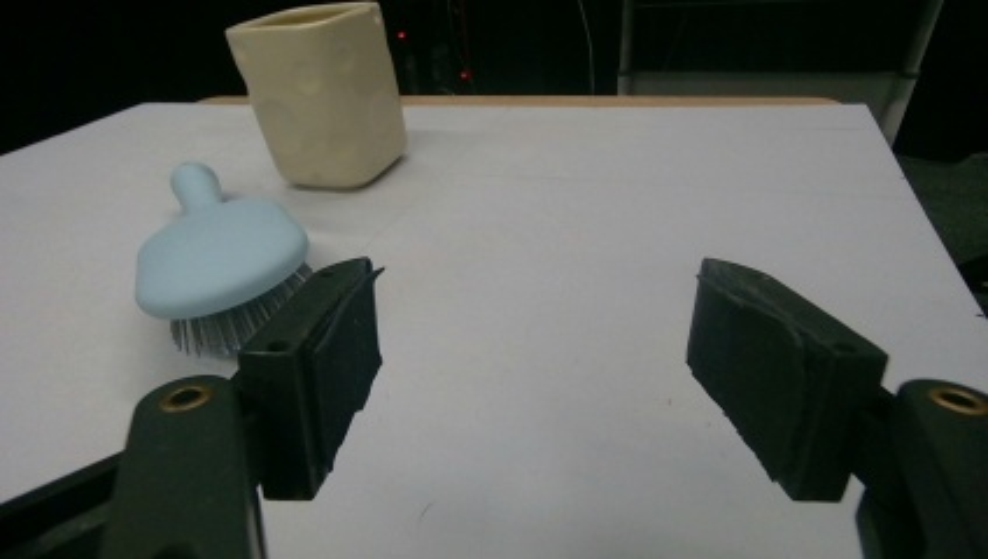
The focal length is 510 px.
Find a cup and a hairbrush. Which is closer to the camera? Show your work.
Cup: pixel (320, 94), depth ≈ 30.8 cm
Hairbrush: pixel (215, 255), depth ≈ 21.1 cm
Depths: 21.1 < 30.8
Closer to the camera: hairbrush
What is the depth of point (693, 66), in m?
1.489
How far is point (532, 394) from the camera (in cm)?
18.5
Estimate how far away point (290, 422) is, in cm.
7.0
